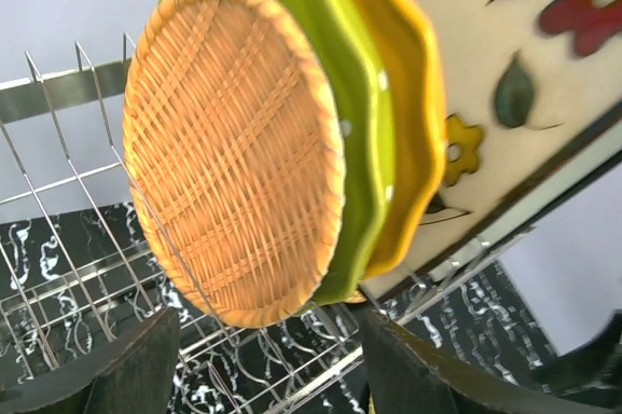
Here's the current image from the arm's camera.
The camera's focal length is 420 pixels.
From the hand's current position, the tan woven plate at (x=232, y=138) is to the left.
Depth-wise, along the approach, the tan woven plate at (x=232, y=138) lies in front of the fingers by 9.6 cm.
